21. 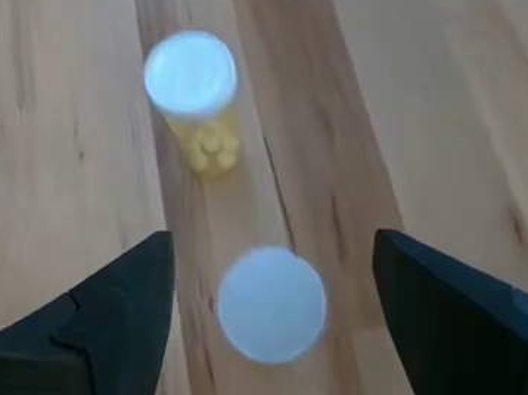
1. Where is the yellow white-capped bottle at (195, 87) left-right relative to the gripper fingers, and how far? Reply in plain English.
The lateral offset of the yellow white-capped bottle at (195, 87) from the gripper fingertips is 2.2 cm to the left.
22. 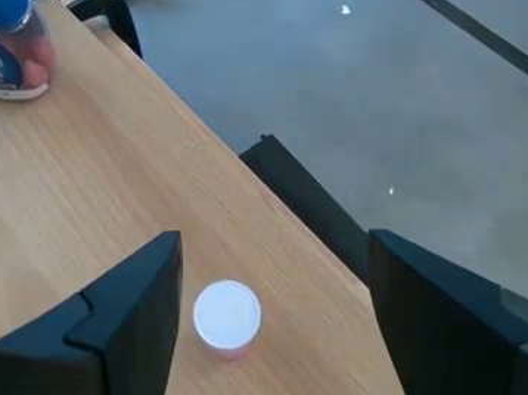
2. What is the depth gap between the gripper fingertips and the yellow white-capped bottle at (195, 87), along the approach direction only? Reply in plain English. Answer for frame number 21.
The yellow white-capped bottle at (195, 87) lies ahead of the gripper tips, along the gripper axis, by 3.7 cm.
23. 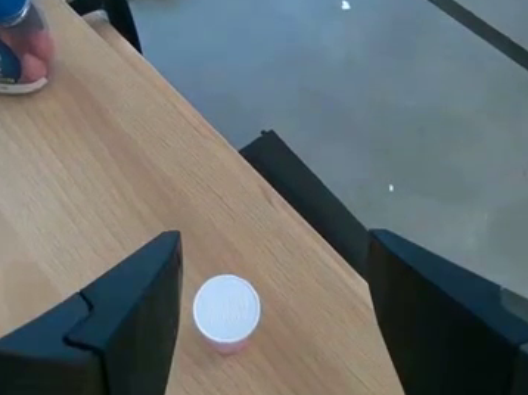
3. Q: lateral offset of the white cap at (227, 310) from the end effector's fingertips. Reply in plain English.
The TCP must translate sideways to align with the white cap at (227, 310), by 1.4 cm to the left.
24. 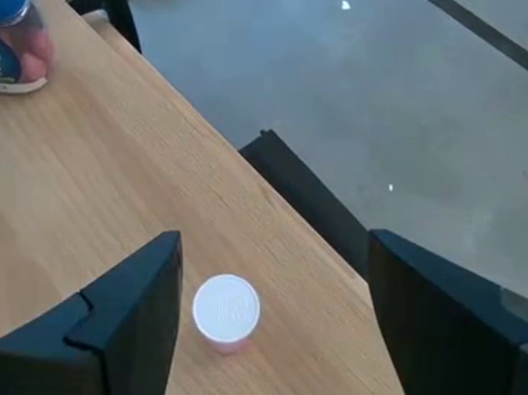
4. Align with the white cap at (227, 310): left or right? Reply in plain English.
For alignment with the white cap at (227, 310), the direction of travel is left.
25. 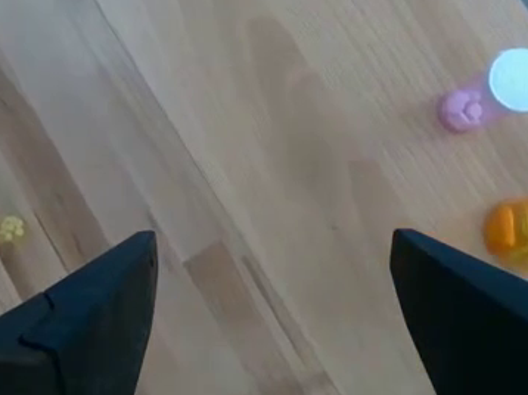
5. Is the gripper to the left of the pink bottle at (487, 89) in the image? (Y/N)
Y
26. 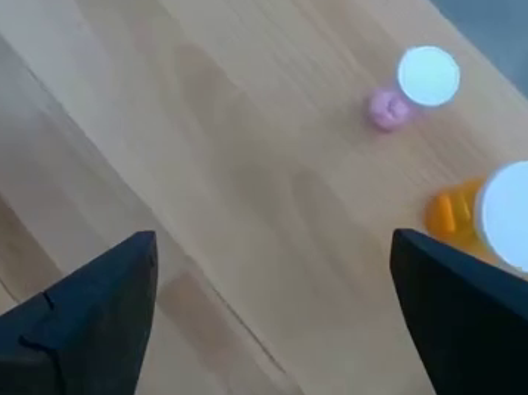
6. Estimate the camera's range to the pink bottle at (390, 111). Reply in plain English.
The distance between the lens and the pink bottle at (390, 111) is 25.5 cm.
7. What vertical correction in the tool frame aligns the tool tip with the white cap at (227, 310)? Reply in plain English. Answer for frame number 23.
In the end effector frame, the vertical misalignment between the approach axis and the white cap at (227, 310) is 6.1 cm down.
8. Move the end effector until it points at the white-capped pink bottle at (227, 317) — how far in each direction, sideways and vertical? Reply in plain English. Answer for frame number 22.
The planar move that aligns the end effector with the white-capped pink bottle at (227, 317) is 1.4 cm to the left and 6.4 cm down.
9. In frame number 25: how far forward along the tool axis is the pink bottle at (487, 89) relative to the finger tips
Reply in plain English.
Only counting the approach direction, the pink bottle at (487, 89) is forward of the fingertip plane by 9.9 cm.
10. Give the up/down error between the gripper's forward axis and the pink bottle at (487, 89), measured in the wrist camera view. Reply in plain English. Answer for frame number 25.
In the gripper frame, the vertical correction needed to align with the pink bottle at (487, 89) is 1.7 cm up.
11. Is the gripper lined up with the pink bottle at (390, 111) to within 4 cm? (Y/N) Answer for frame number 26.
N
